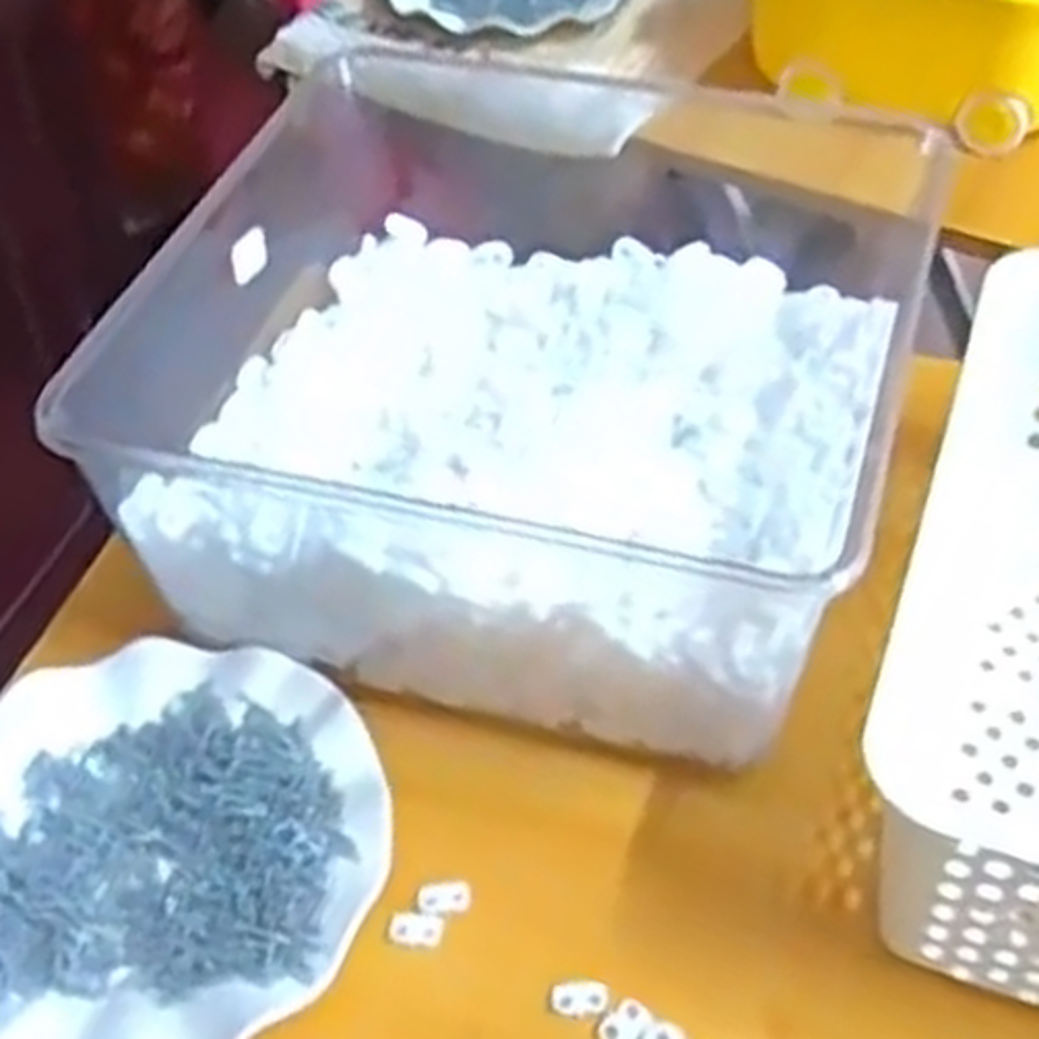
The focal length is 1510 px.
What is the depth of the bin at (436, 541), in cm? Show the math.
Endpoints: (39, 397), (864, 572)
Real size ≈ 36.8 cm
Size in pixels = √((864 - 39)² + (572 - 397)²) = 843 px
Distance = focal length · real size / size in pixels = 1510 · 36.8 / 843 = 65.9 cm
